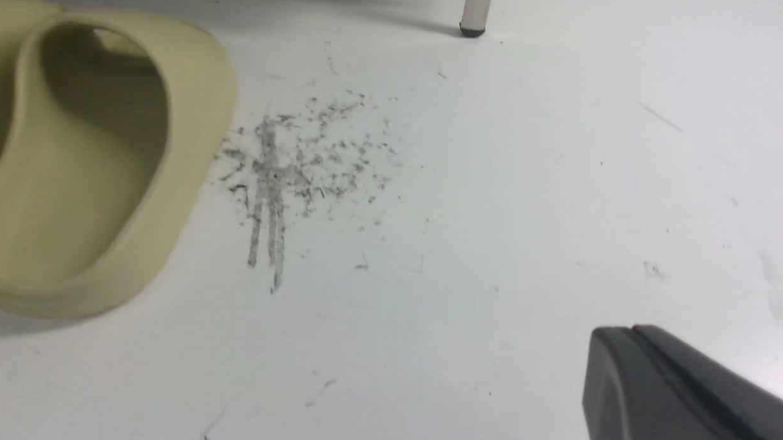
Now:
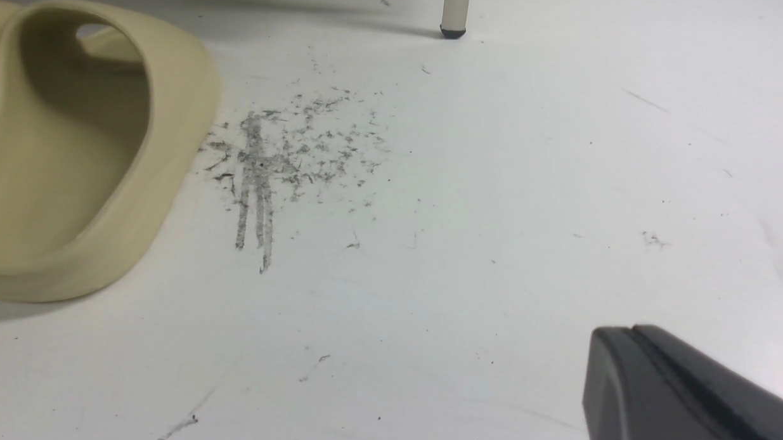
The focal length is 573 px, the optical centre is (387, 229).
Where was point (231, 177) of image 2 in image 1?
[245, 188]
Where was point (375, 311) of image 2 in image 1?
[379, 337]
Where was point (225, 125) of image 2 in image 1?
[240, 130]
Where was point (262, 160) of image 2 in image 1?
[275, 171]
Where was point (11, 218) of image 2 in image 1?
[35, 233]
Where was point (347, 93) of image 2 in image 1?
[362, 98]
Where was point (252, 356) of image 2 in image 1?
[261, 379]
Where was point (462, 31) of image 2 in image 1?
[481, 30]
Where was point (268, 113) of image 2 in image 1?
[283, 118]
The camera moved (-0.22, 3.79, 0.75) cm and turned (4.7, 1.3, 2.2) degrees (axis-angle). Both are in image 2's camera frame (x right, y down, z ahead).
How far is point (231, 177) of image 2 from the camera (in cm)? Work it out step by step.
Match in image 1: (245, 188)
Lens distortion: small
Without the rotation = (245, 188) rotated by (-4.7, -1.3, -2.2) degrees = (231, 241)
Shift in y = 241 − 177 = 64 px
Pixels from centre = 241 − 229 = 12 px
Depth = (focal length × move down − pixels from centre × move ahead) ÷ shift = (573 × 3.79 − 12 × 0.75) ÷ 64 = (2171.67 − 9) ÷ 64 = 2162.67 ÷ 64 = 33.8 cm
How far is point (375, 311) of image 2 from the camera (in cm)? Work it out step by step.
Match in image 1: (379, 337)
Lens distortion: small
Without the rotation = (379, 337) rotated by (-4.7, -1.3, -2.2) degrees = (371, 387)
Shift in y = 387 − 311 = 76 px
Pixels from centre = 387 − 229 = 158 px
Depth = (focal length × move down − pixels from centre × move ahead) ÷ shift = (573 × 3.79 − 158 × 0.75) ÷ 76 = (2171.67 − 118.5) ÷ 76 = 2053.17 ÷ 76 = 27.0 cm
